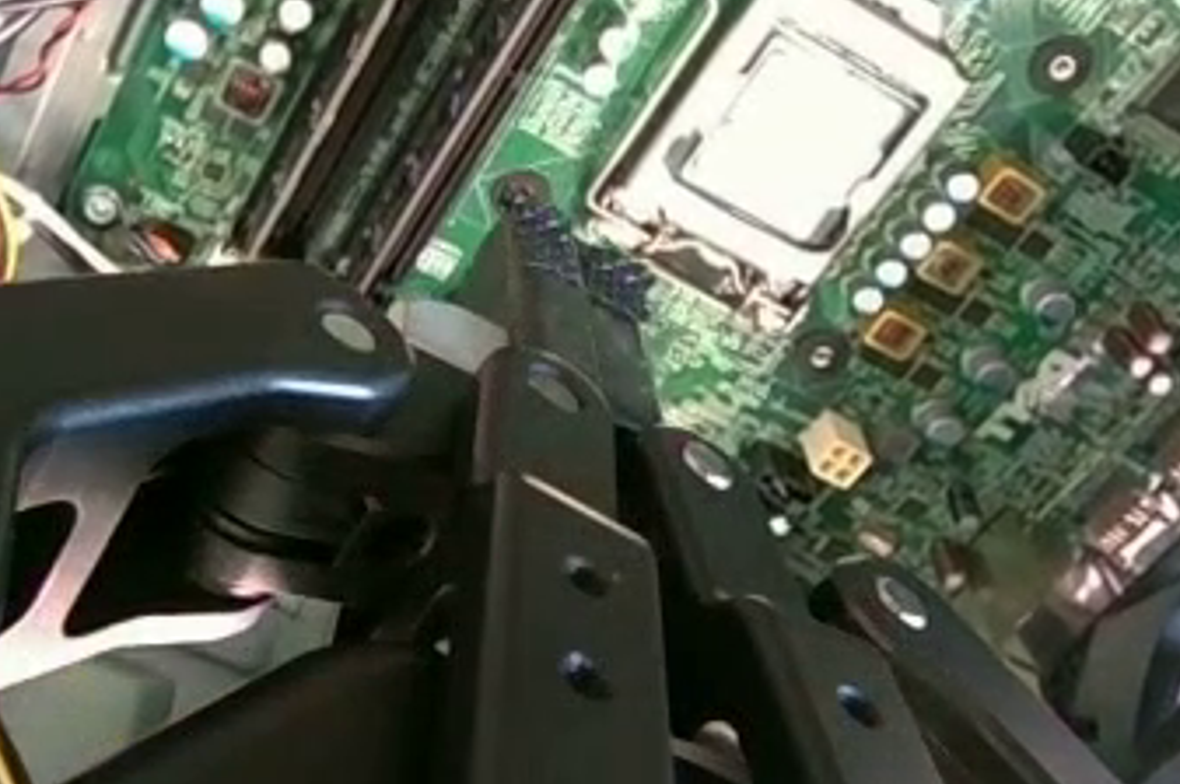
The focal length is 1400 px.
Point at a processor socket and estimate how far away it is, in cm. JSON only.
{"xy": [807, 99], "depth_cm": 25.9}
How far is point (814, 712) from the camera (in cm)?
8.9
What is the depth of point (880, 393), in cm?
30.1
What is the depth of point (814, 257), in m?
0.276
